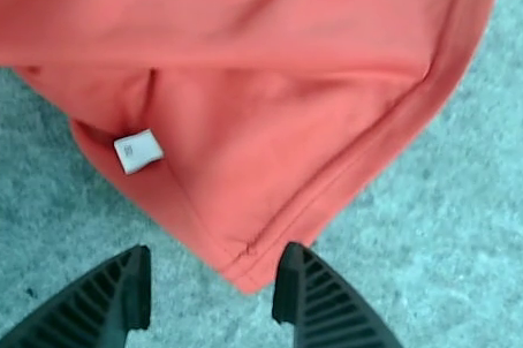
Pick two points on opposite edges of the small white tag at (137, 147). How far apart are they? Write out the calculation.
True size ≈ 1.3 cm
Opposite edges: (132, 135), (145, 166)
Apparent size = sqrt((145 - 132)^2 + (166 - 135)^2) = 34 px
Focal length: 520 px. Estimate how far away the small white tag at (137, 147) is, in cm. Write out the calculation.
Depth = focal length * true size / apparent size = 520 * 1.3 / 34 = 19.9 cm
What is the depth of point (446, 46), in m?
0.22
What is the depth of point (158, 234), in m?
0.21
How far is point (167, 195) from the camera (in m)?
0.20
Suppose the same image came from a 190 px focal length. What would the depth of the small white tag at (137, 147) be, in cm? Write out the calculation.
Depth = focal length * true size / apparent size = 190 * 1.3 / 34 = 7.3 cm
